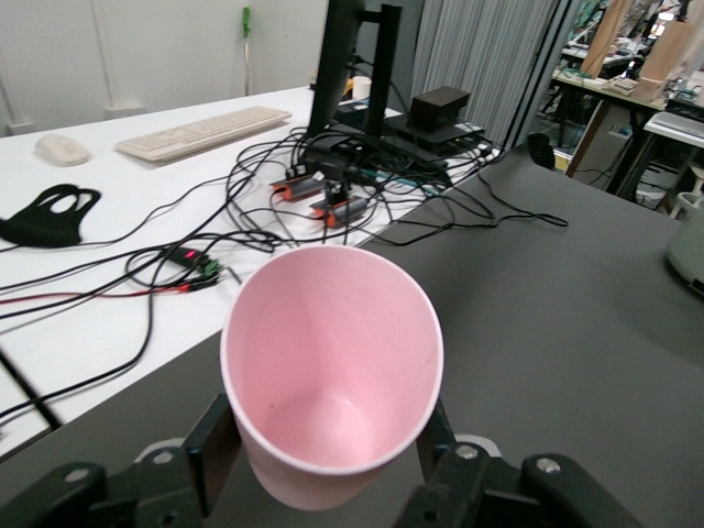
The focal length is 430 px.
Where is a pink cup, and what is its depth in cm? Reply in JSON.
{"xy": [331, 345], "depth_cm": 17.8}
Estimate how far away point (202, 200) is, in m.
0.771
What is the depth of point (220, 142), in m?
0.966
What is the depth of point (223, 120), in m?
1.035
